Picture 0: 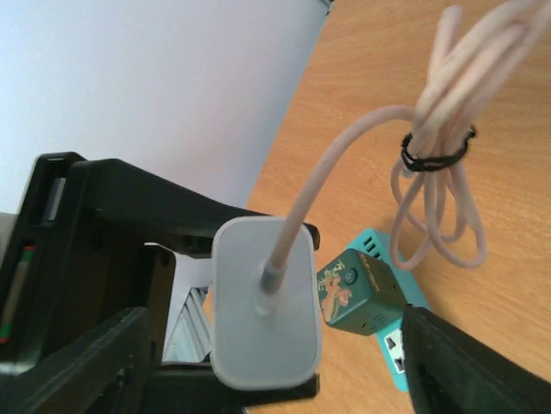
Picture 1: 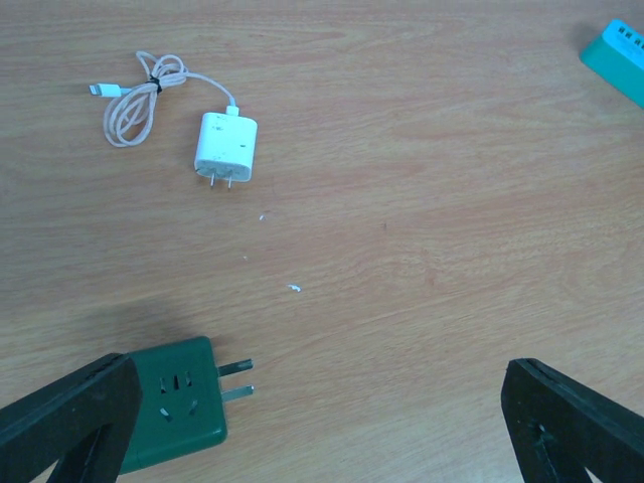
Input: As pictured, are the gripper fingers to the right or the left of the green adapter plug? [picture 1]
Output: right
